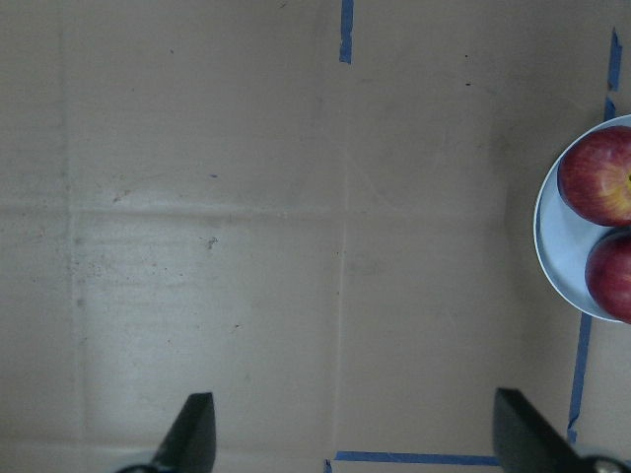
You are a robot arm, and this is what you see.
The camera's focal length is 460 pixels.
You're trying to reach the plate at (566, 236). Move left or right?
Answer: Right.
How far is the apple at (595, 169) from the end effector fingertips (millimeters)?
Answer: Approx. 294 millimetres.
Given the wrist camera frame, should the end effector be moved up or down to point directly at the plate?
Answer: Up.
how much further does the gripper need to advance to be level with the plate
Measure in millimeters.
Answer: Approx. 259 millimetres.
